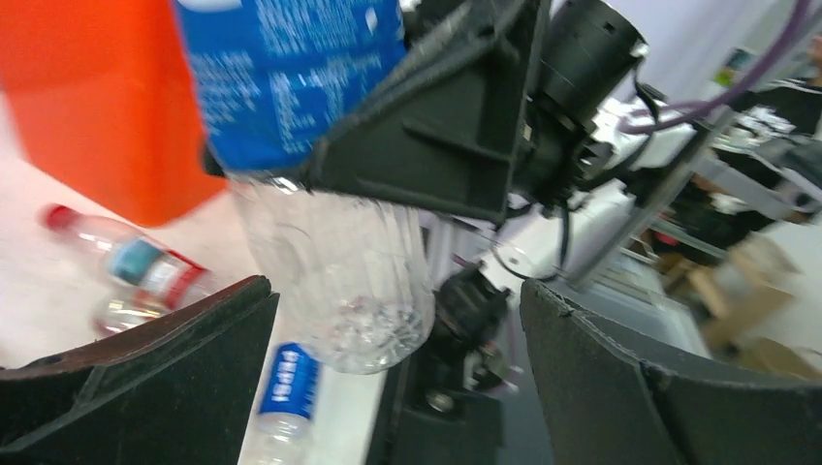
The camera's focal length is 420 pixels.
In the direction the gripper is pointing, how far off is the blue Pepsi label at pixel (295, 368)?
8 cm.
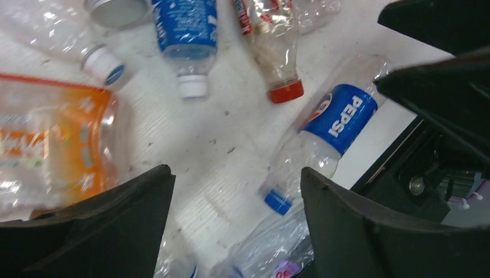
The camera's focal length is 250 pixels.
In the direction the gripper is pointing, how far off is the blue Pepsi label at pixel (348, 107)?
13 cm.
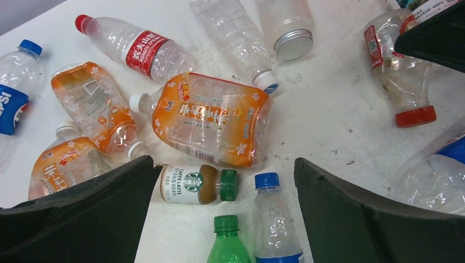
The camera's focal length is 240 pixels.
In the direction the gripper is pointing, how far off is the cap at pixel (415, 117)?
12 cm.
